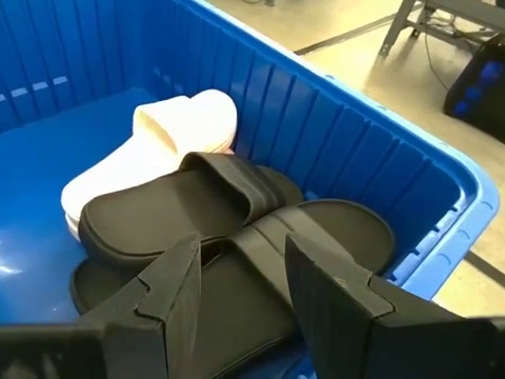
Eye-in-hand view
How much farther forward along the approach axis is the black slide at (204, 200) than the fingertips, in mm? 233 millimeters
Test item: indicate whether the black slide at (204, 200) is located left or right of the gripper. left
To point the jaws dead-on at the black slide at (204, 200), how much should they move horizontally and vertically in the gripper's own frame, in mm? left: 25 millimeters, down: 81 millimeters
